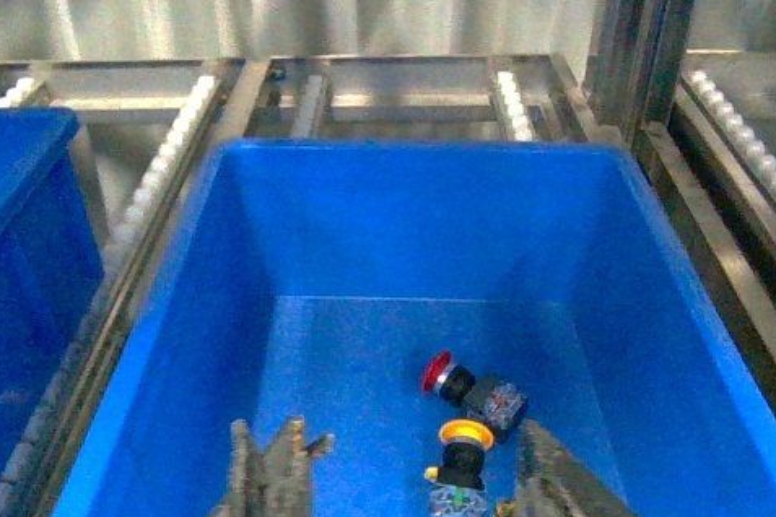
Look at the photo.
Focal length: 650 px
How far to the side of the end effector does the red button at (446, 374) lie? -> Right by 62 mm.
Looking at this frame, how far are the fingertips from the yellow button at (464, 443)? -> 381 mm.
how far ahead along the gripper direction is the red button at (446, 374) -> 345 mm.
